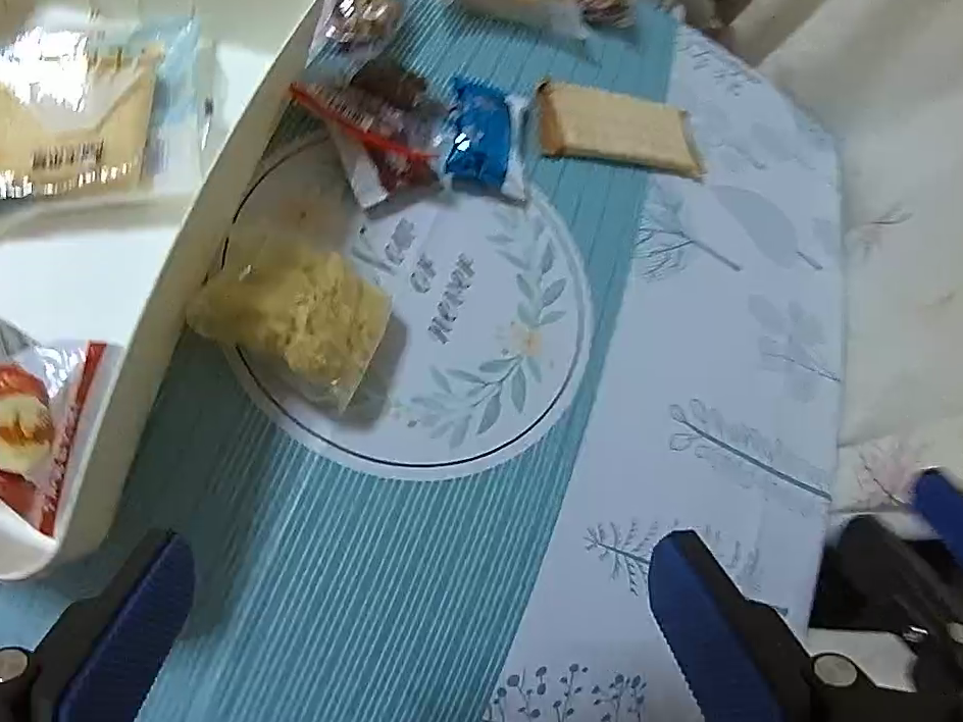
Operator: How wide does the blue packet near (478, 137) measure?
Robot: 43 mm
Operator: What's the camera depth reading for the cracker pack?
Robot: 269 mm
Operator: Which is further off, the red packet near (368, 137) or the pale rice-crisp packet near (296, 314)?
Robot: the red packet
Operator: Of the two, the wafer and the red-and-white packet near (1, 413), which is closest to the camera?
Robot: the red-and-white packet
